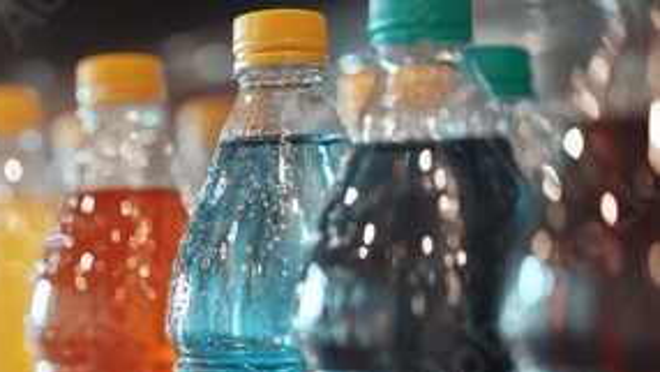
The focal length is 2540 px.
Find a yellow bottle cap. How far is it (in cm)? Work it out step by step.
Pixel: (121, 79)
Edge pixels: (77, 82), (165, 79)
Apparent size = √((165 − 77)² + (82 − 79)²) = 88 px
True size ≈ 3.3 cm
Depth = focal length × true size ÷ apparent size = 2540 × 3.3 ÷ 88 = 95.2 cm
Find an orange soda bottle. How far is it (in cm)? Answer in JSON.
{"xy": [107, 340], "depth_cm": 96.4}
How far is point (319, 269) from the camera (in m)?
0.813
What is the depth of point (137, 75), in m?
0.966
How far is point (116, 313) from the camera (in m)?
0.960
